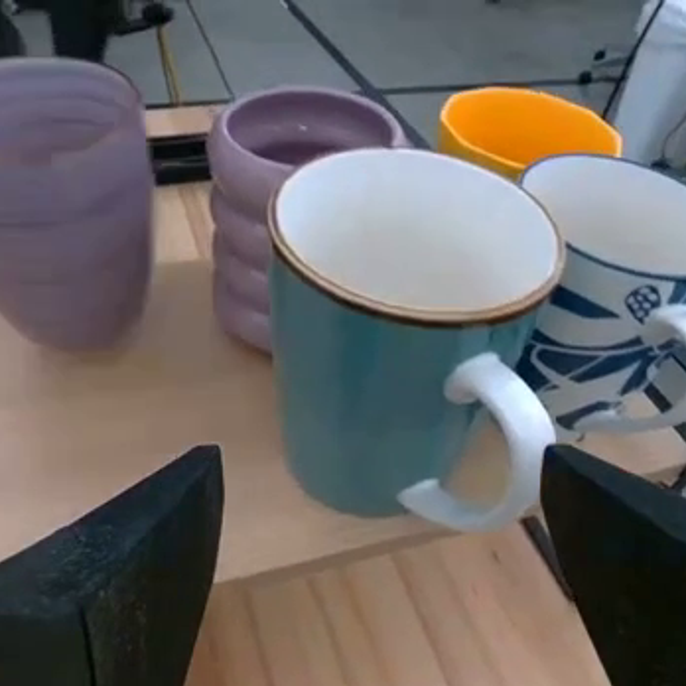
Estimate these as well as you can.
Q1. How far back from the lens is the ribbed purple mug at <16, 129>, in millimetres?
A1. 265

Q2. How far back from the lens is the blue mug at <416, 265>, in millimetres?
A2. 195

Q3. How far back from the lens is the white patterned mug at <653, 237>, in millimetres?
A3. 265

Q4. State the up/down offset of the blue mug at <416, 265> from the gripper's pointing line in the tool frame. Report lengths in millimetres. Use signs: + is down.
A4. -14

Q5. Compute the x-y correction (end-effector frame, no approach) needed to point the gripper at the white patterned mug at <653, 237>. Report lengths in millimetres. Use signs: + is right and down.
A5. 124, -9

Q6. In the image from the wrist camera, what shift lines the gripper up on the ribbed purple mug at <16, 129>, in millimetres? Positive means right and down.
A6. -142, -52

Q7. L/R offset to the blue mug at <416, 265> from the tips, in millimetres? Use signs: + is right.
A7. 16

